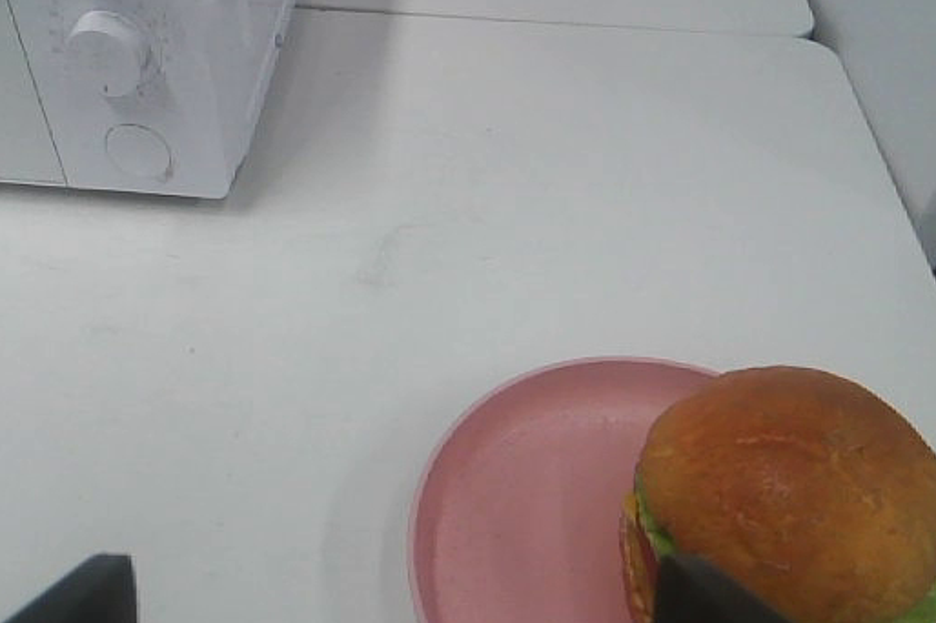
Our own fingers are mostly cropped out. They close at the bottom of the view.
Q: Tell me the along-axis distance from the gripper's tips to the pink plate at (518,580).
A: 8.7 inches or so.
Q: Checking alignment with the pink plate at (518,580): does the arm go left or right?
A: Going by the photo, right.
